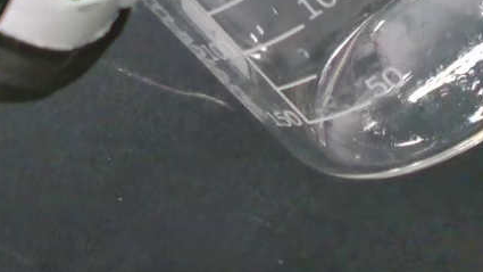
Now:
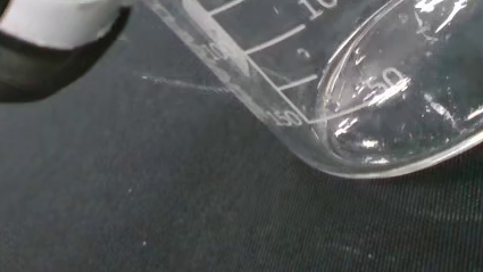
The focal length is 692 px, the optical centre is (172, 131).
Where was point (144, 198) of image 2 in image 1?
[121, 166]
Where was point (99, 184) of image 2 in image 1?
[85, 151]
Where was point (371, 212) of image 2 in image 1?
[274, 195]
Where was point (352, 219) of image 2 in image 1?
[262, 198]
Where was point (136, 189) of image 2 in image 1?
[115, 158]
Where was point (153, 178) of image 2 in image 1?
[128, 152]
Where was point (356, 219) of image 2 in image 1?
[264, 198]
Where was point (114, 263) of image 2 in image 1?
[98, 210]
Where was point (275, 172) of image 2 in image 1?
[215, 160]
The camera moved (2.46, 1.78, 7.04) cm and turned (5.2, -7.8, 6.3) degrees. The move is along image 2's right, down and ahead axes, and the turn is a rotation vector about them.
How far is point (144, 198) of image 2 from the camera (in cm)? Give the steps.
Match in image 1: (121, 166)
Lens distortion: small
Corrected for the turn = (121, 166) rotated by (-5.2, 7.8, -6.3) degrees = (223, 230)
Shift in x = 223 − 144 = 79 px
Pixels from centre = 223 − 172 = 51 px
Depth = (focal length × move right − pixels from centre × move ahead) / shift = (692 × 2.46 − 51 × 7.04) / 79 = (1702.32 − 359.04) / 79 = 1343.28 / 79 = 17.0 cm
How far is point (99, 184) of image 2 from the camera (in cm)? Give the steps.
Match in image 1: (85, 151)
Lens distortion: small
Corrected for the turn = (85, 151) rotated by (-5.2, 7.8, -6.3) degrees = (185, 218)
Shift in x = 185 − 99 = 86 px
Pixels from centre = 185 − 172 = 13 px
Depth = (focal length × move right − pixels from centre × move ahead) / shift = (692 × 2.46 − 13 × 7.04) / 86 = (1702.32 − 91.52) / 86 = 1610.8 / 86 = 18.7 cm
